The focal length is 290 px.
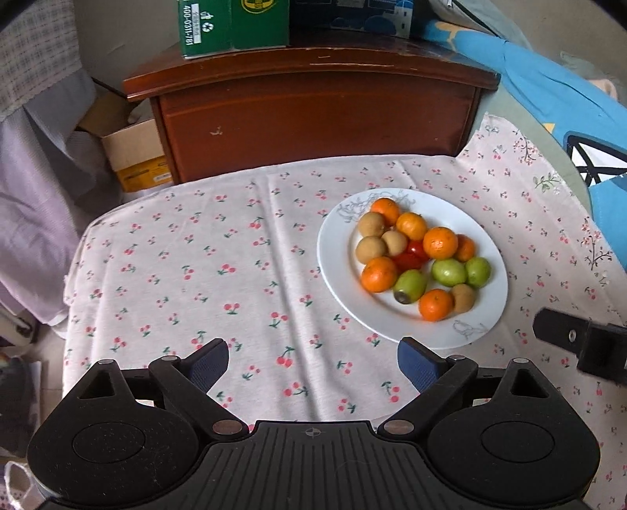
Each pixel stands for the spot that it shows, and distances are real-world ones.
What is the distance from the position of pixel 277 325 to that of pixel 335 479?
0.202m

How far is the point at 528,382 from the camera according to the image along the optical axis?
0.235 feet

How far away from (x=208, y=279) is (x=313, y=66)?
0.821 ft

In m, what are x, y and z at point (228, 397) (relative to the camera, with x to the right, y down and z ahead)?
(-0.066, 0.098, 0.204)

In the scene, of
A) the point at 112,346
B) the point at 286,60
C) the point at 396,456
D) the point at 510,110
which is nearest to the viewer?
the point at 396,456

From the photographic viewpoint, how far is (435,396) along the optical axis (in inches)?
2.86

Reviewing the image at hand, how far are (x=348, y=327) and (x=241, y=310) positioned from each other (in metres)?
0.095

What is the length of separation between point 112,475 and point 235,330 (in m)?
0.205

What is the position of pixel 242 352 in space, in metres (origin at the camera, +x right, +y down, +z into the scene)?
(-0.058, 0.067, 0.228)

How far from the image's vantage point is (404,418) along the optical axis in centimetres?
6.4

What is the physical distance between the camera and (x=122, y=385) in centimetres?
7.0

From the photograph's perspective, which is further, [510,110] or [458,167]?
[458,167]

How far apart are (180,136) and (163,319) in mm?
217

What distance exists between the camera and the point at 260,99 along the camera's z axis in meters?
0.291

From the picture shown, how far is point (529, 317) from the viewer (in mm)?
247

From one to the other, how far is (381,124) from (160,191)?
0.309m

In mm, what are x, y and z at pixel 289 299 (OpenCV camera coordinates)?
(-21, 25, 260)

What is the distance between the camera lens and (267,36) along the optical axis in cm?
22.3

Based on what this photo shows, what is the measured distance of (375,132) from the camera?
0.364m

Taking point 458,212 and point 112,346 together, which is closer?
point 112,346

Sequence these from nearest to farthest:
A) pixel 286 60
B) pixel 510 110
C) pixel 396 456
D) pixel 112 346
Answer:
pixel 396 456 → pixel 112 346 → pixel 286 60 → pixel 510 110

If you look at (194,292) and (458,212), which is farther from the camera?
(458,212)

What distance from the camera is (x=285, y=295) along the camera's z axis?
10.32 inches
